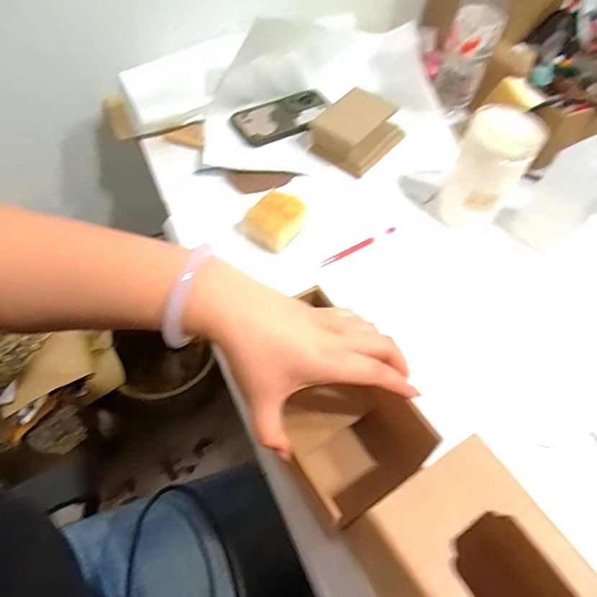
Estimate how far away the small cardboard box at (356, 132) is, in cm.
69.4
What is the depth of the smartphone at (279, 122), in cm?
72.9
